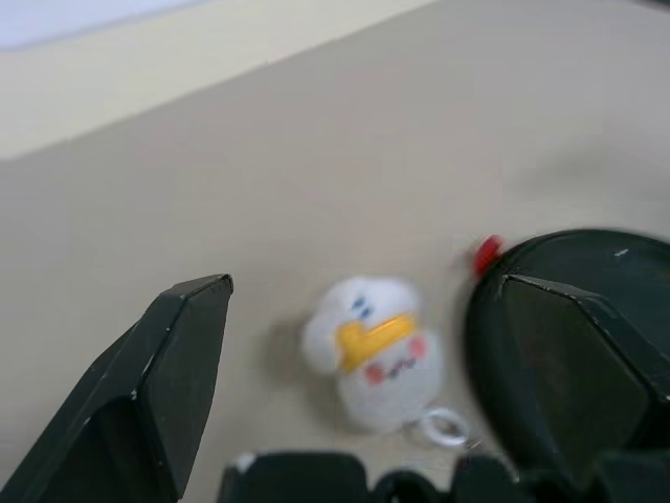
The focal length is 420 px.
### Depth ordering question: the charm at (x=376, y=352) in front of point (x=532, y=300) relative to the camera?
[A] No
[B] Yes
[A]

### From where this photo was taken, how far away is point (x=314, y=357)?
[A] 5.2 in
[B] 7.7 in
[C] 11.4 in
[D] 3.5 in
[B]

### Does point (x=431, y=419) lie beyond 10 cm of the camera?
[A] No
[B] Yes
[B]

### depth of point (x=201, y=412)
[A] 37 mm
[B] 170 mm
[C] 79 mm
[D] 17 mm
[C]

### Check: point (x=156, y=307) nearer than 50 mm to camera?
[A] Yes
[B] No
[B]

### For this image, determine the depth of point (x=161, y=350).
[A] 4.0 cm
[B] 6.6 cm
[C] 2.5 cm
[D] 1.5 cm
[B]

